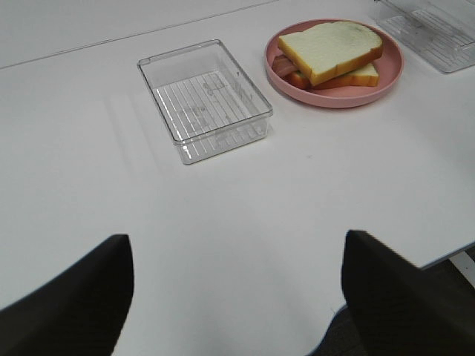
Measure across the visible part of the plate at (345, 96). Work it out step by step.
Physical size ≈ 20.4 cm
Edges: (265, 63), (403, 63)
Apparent size = 403 − 265 = 138 px
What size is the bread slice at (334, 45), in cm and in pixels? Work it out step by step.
Physical size ≈ 13.3 cm
Edges: (293, 62), (372, 31)
Apparent size = √((372 − 293)² + (62 − 31)²) = 85 px
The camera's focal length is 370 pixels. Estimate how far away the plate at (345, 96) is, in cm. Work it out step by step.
Distance = focal length × physical size / apparent size = 370 × 20.4 / 138 = 54.7 cm
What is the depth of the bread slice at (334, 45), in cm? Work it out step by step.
Distance = focal length × physical size / apparent size = 370 × 13.3 / 85 = 57.9 cm
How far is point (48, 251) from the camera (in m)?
0.400
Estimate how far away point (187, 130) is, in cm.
51.5
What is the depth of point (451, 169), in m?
0.455
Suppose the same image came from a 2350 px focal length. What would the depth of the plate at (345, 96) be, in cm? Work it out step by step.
Distance = focal length × physical size / apparent size = 2350 × 20.4 / 138 = 347.4 cm
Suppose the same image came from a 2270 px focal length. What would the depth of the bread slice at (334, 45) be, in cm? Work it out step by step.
Distance = focal length × physical size / apparent size = 2270 × 13.3 / 85 = 355.2 cm
